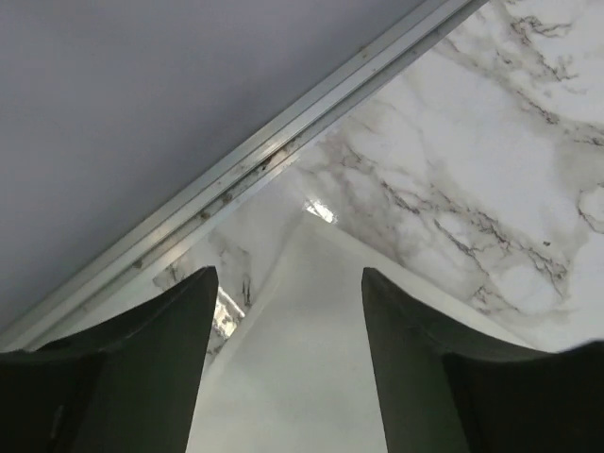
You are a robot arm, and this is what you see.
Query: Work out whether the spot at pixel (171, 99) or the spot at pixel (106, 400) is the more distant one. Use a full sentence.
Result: Measured from the camera, the farther of the spot at pixel (171, 99) and the spot at pixel (106, 400) is the spot at pixel (171, 99).
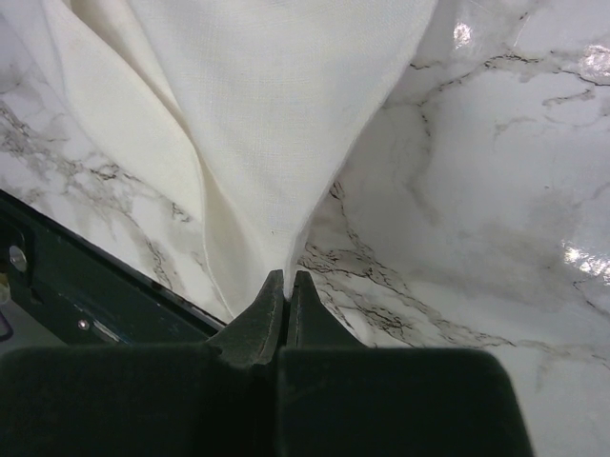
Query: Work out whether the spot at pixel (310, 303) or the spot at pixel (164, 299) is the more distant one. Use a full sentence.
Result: Measured from the camera, the farther of the spot at pixel (310, 303) and the spot at pixel (164, 299) is the spot at pixel (164, 299).
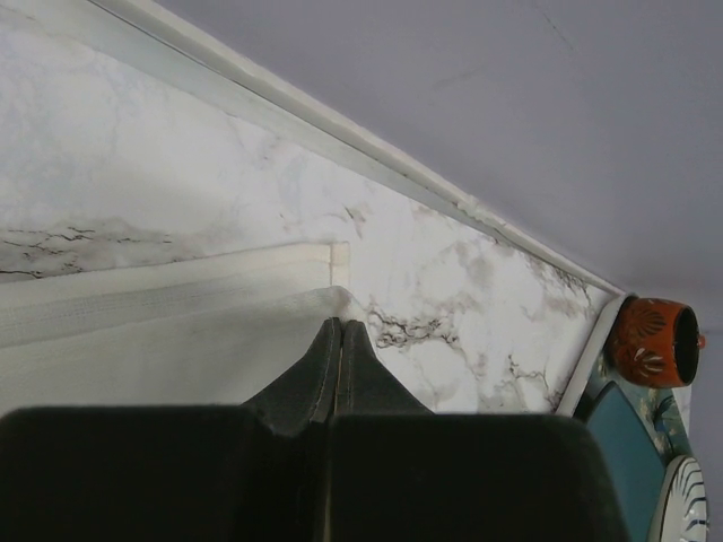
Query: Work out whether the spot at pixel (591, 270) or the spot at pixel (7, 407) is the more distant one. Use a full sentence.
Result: Measured from the camera, the farther of the spot at pixel (591, 270) and the spot at pixel (7, 407) is the spot at pixel (591, 270).
